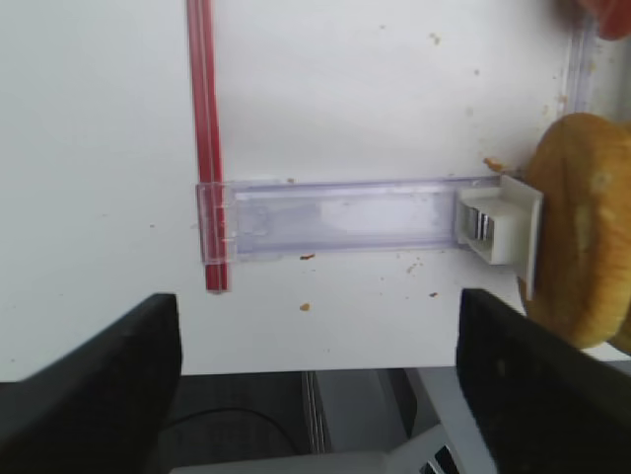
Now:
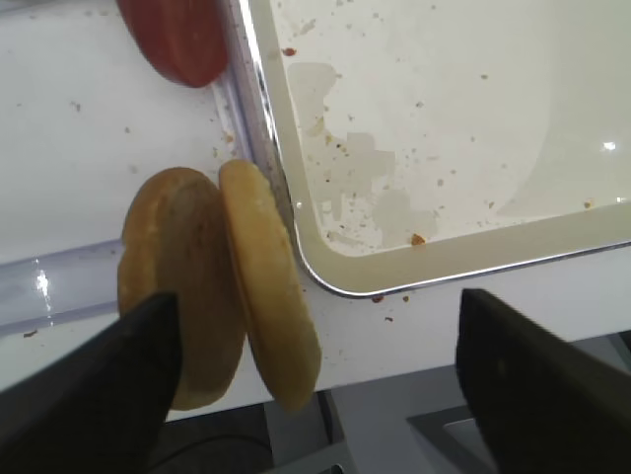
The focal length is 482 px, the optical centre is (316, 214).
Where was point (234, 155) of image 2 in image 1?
[562, 115]
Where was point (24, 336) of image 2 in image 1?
[304, 255]
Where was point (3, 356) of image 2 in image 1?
[276, 271]
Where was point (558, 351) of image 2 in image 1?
on the gripper
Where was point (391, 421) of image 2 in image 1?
hidden
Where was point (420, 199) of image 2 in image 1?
out of view
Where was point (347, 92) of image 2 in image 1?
out of view
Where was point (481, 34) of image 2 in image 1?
out of view
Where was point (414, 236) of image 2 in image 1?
out of view
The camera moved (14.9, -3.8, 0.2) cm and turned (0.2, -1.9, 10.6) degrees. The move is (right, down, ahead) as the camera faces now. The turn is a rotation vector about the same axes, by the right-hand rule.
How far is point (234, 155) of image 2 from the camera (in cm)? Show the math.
Same point in image 1: (562, 115)
Lens distortion: small
Corrected for the turn = (562, 115) rotated by (-0.2, 1.9, -10.6) degrees = (559, 69)
Shift in x = 559 - 234 = 325 px
Pixels from centre = 559 - 316 = 243 px
Depth = (focal length × move right - pixels from centre × move ahead) / shift = (482 × 14.9 - 243 × 0.2) / 325 = (7181.8 - 48.6) / 325 = 7133.2 / 325 = 21.9 cm
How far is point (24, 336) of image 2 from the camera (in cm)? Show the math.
Same point in image 1: (304, 255)
Lens distortion: small
Corrected for the turn = (304, 255) rotated by (-0.2, 1.9, -10.6) degrees = (328, 257)
Shift in x = 328 - 24 = 304 px
Pixels from centre = 328 - 316 = 12 px
Depth = (focal length × move right - pixels from centre × move ahead) / shift = (482 × 14.9 - 12 × 0.2) / 304 = (7181.8 - 2.4) / 304 = 7179.4 / 304 = 23.6 cm
